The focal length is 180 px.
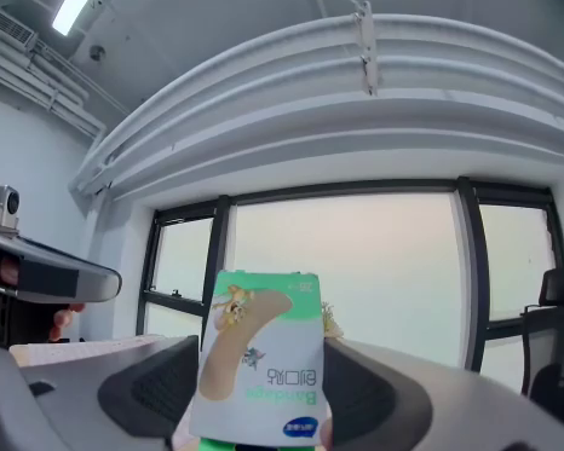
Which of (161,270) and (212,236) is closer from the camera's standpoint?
(212,236)

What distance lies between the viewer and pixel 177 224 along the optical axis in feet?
5.302

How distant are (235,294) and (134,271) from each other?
77.61 inches

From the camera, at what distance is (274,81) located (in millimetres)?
778

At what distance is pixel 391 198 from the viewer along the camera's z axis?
3.599ft

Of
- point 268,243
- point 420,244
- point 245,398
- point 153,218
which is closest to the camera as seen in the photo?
point 245,398

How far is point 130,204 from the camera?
1.532m

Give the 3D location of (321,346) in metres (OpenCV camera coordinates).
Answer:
(0.022, 0.062, 0.083)

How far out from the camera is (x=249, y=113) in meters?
0.923

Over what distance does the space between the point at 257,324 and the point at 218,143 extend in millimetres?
1349

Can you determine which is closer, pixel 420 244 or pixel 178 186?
pixel 420 244

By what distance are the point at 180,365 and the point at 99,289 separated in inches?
3.60

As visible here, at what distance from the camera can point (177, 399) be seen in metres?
0.051

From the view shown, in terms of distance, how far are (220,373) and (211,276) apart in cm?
127.4

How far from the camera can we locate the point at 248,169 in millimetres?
1095

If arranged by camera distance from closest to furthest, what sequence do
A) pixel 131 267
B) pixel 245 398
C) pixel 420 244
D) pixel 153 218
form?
pixel 245 398
pixel 420 244
pixel 131 267
pixel 153 218

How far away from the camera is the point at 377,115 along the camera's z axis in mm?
909

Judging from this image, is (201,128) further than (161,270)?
No

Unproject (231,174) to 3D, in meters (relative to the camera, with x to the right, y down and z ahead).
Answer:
(-0.317, -0.333, 1.140)

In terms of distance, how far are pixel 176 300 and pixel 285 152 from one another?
141.9cm

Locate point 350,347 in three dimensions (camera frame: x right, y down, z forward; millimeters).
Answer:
(33, 55, 72)

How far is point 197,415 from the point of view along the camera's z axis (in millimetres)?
57

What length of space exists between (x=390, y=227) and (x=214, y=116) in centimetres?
119.9
